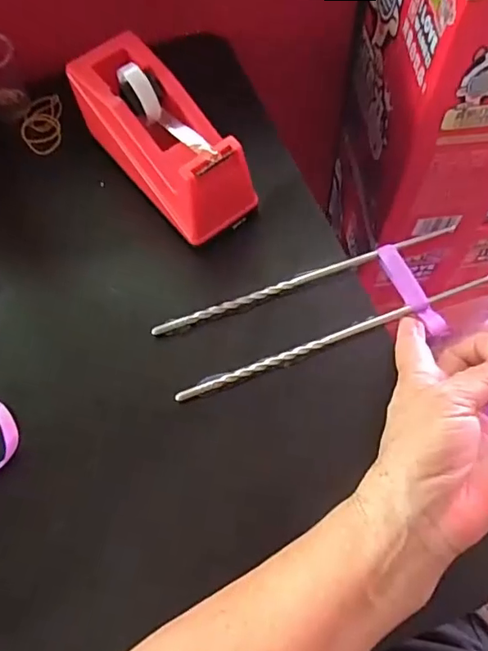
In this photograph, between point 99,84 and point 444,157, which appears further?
point 444,157

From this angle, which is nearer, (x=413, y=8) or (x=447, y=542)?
(x=447, y=542)

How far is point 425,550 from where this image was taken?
247mm

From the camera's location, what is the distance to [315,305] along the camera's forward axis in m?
0.359

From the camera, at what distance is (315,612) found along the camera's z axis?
23.5 cm

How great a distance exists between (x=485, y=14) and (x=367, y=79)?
8.36 inches

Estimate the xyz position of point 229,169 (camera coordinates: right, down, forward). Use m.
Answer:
(-0.009, -0.102, 0.343)

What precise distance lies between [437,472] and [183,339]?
18.0 cm

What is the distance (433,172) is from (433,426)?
0.930 ft

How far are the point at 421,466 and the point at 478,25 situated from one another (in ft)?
0.906

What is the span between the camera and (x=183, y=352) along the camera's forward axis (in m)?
0.349

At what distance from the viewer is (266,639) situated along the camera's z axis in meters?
0.228

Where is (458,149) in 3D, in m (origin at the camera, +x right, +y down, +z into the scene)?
(0.179, -0.146, 0.437)

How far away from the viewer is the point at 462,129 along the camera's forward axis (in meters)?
0.424

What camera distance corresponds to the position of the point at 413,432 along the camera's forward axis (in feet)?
0.855

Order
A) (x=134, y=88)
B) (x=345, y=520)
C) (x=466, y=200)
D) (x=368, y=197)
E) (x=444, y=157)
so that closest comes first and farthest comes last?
1. (x=345, y=520)
2. (x=134, y=88)
3. (x=444, y=157)
4. (x=466, y=200)
5. (x=368, y=197)

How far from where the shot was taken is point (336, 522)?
257 mm

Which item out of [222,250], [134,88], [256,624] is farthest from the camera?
[222,250]

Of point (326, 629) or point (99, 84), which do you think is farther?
point (99, 84)

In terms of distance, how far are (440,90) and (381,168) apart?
137mm

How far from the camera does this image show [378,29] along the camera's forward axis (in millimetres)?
483

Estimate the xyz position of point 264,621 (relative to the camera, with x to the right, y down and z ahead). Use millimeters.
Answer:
(9, 133, 233)

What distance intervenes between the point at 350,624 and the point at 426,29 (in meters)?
0.387
